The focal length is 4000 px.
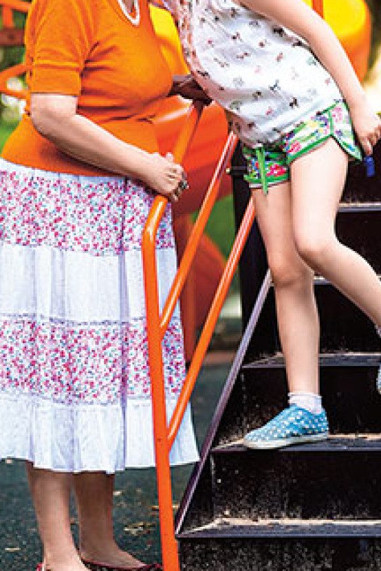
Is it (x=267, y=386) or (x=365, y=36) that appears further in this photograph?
(x=365, y=36)

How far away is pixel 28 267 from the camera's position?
1026 cm

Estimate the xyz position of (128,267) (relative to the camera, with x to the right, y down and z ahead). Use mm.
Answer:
(-161, -45, 10337)

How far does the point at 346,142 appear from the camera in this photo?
10.5 meters

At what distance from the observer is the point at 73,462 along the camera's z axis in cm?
1024

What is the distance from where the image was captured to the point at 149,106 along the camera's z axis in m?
10.5

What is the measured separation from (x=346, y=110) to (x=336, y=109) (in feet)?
0.34

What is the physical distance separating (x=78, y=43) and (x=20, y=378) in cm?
91

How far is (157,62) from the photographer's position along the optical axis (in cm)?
1043

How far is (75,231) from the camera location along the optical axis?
33.5ft

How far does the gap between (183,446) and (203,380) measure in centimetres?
928

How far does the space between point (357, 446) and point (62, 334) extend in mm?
918

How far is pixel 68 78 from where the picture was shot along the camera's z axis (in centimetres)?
992

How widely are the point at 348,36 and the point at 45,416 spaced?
411 inches

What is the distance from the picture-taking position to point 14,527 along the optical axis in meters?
12.8

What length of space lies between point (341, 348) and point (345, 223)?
0.58 metres

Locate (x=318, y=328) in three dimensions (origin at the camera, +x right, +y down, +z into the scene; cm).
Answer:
(35, 12, 1098)

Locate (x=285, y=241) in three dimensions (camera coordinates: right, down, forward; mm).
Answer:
(252, -118, 10669)

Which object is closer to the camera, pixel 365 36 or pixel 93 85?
pixel 93 85

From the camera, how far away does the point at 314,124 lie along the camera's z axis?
10.5 metres
